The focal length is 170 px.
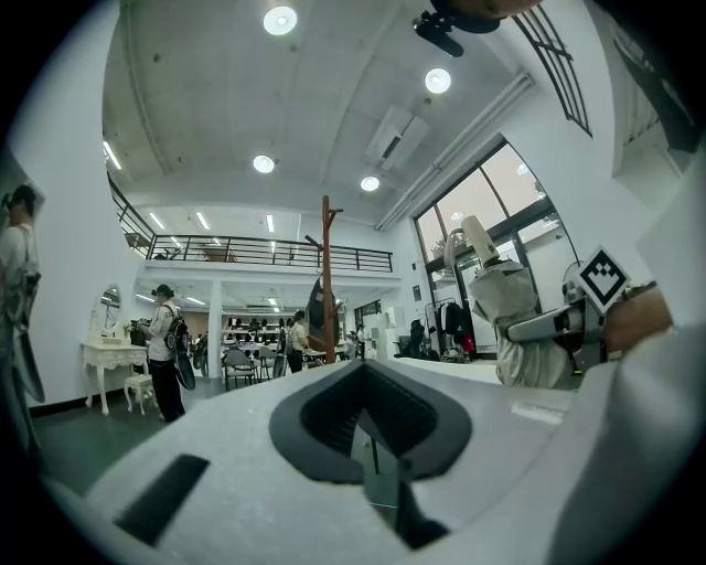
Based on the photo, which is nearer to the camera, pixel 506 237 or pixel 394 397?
pixel 394 397

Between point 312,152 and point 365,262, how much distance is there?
11.185 ft

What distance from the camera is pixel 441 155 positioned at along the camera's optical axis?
3181 mm

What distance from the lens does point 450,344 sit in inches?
139.68

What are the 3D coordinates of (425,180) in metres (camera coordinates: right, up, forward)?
(1.840, 2.672, 3.835)

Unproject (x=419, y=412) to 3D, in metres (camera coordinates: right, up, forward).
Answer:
(0.028, -0.058, 0.060)

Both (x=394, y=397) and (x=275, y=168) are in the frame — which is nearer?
(x=394, y=397)

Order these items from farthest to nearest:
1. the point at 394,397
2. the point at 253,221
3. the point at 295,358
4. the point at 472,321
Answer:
the point at 253,221, the point at 472,321, the point at 295,358, the point at 394,397

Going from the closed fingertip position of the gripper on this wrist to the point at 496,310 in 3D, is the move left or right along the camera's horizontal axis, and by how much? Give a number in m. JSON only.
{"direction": "right", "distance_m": 0.185}

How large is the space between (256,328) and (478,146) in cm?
667.3

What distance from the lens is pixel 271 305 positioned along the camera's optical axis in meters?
4.648

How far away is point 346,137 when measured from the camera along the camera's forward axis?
10.858 ft

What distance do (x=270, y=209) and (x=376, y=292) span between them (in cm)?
420.6

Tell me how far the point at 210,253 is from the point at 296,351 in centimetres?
353.4

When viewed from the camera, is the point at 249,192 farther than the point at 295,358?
Yes

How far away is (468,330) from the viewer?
10.315 feet

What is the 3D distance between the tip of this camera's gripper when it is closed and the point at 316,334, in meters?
0.517

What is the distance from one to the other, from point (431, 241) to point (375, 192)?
7.545 ft

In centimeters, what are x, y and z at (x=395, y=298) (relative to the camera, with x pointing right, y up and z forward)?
(124.5, -54.7, 511.5)

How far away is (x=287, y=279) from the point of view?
392.8cm

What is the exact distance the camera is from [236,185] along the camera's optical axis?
12.234 feet

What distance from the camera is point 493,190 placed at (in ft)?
9.021

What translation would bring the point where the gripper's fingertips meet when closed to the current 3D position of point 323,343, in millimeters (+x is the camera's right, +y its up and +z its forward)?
(-119, -164, 441)

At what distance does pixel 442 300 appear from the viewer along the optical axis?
404.3cm

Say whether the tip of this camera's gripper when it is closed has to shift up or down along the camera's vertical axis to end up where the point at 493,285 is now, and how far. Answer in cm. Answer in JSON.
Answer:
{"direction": "up", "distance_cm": 4.8}

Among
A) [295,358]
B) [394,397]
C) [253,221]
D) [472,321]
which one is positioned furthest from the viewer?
[253,221]

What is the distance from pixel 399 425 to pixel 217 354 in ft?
14.814
